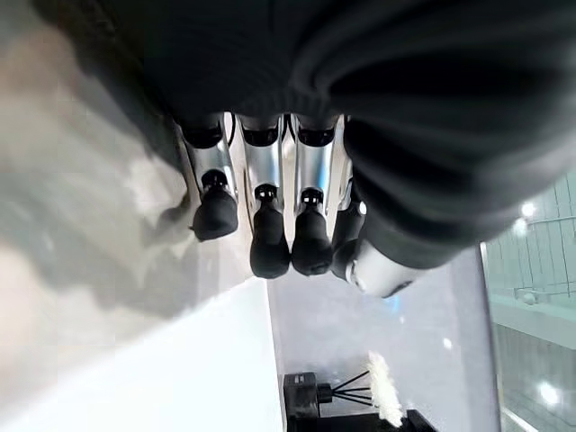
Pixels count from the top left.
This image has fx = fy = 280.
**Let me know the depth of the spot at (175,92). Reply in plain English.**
The depth is 71 millimetres.

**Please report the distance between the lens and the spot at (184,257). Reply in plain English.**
The camera is 117 millimetres from the spot at (184,257).

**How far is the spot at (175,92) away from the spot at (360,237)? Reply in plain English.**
Approximately 68 millimetres.

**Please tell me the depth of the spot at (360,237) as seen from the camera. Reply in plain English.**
Approximately 93 millimetres.

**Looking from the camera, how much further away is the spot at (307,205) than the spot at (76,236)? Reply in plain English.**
Just about 66 millimetres.

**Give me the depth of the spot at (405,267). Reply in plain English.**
The spot at (405,267) sits about 83 millimetres away.

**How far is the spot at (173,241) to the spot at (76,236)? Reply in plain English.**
Close to 44 millimetres.

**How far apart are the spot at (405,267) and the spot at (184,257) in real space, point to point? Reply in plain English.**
Roughly 87 millimetres.

